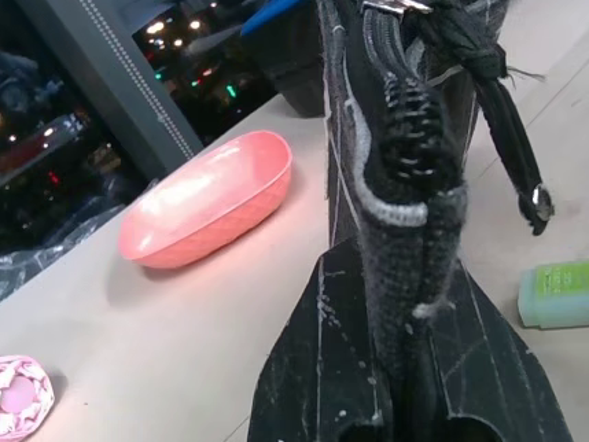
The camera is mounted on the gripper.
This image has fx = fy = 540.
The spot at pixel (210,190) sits 46 cm from the camera.
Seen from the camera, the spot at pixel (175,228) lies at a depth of 44 cm.
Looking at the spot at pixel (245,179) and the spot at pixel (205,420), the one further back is the spot at pixel (245,179).
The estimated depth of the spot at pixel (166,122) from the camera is 83 cm.
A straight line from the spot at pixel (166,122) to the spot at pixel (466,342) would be 82 cm long.
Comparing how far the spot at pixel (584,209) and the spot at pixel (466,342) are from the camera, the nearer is the spot at pixel (466,342).
